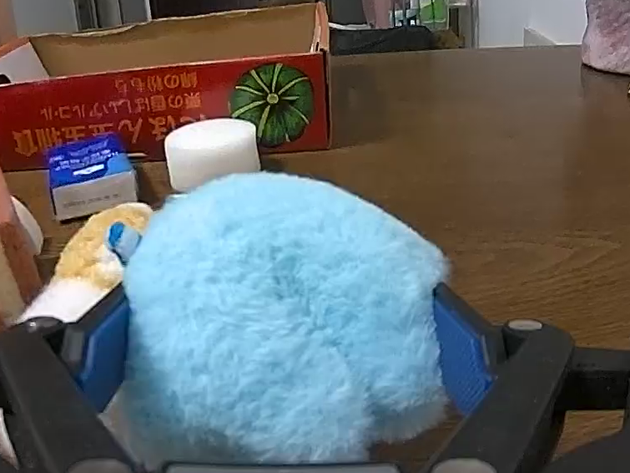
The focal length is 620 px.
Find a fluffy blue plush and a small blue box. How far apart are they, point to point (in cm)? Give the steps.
Fluffy blue plush: at (280, 303), depth ≈ 12.2 cm
Small blue box: at (90, 175), depth ≈ 36.8 cm
Gap across the image ≈ 11.9 cm
Depth gap = 36.8 − 12.2 = 24.6 cm
Distance = √(gap across the image² + depth gap²) = √(11.9² + 24.6²) = 27.3 cm
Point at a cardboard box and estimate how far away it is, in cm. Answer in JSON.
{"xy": [137, 81], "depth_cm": 42.3}
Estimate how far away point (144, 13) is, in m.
4.890
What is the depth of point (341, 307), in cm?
12.5
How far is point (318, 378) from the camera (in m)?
0.113
